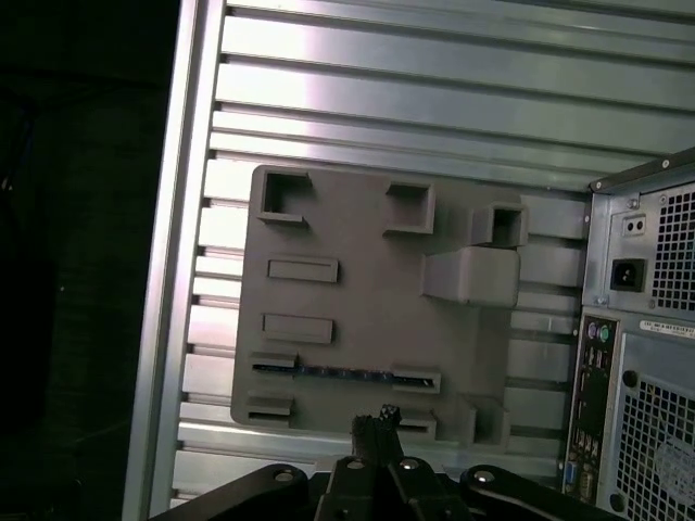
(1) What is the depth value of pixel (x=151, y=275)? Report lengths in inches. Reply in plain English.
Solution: I'd estimate 14 inches.
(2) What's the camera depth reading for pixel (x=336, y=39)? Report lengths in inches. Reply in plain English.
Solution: About 14 inches from the camera.
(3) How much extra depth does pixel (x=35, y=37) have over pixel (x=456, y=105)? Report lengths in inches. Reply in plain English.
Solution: Estimated 31 inches.
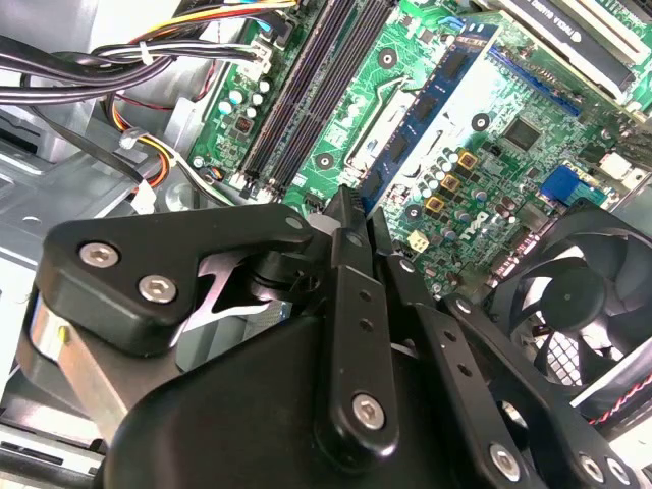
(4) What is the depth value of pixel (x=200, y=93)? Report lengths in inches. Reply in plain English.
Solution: I'd estimate 10 inches.
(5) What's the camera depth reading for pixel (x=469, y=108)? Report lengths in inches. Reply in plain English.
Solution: About 10 inches from the camera.
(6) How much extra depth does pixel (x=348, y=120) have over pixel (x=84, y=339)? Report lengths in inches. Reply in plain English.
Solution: Estimated 7 inches.
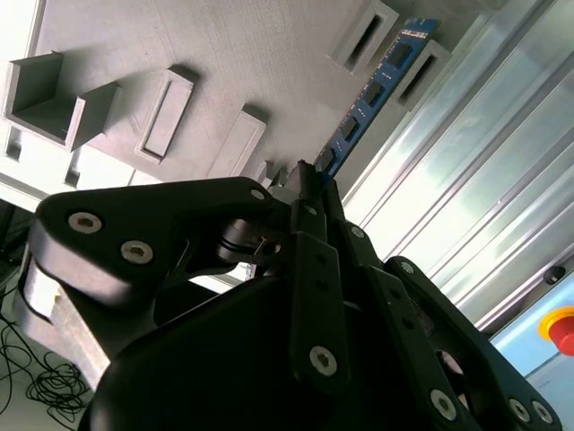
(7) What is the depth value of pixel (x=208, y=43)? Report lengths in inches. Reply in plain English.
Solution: I'd estimate 8 inches.
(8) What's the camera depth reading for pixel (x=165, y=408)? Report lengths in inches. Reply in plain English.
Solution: About 2 inches from the camera.
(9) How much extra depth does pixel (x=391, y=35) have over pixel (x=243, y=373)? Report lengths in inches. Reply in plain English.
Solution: Estimated 5 inches.
